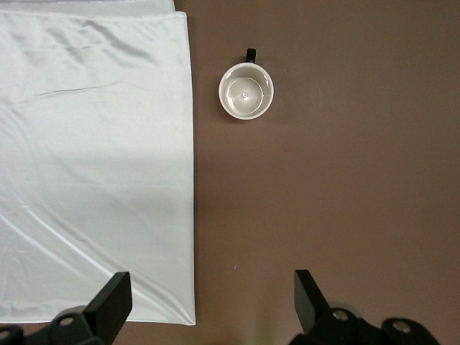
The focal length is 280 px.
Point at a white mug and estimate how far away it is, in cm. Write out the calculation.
Pixel: (246, 84)
Opposite edges: (226, 111), (265, 70)
Span in the image = √((265 - 226)² + (111 - 70)²) = 57 px
Physical span ≈ 10.6 cm
Depth = focal length × physical span / span in the image = 280 × 10.6 / 57 = 52.1 cm
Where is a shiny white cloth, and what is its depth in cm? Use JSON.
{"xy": [96, 125], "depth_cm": 58.0}
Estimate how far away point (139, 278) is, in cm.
64.1
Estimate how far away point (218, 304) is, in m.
0.651
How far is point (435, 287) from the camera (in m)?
0.628
